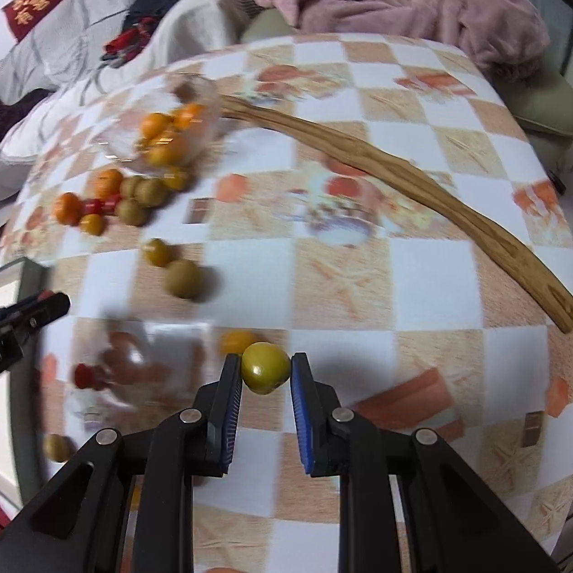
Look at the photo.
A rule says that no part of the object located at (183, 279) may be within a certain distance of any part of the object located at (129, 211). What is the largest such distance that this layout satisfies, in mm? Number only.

72

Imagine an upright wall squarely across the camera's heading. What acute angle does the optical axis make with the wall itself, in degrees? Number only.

20

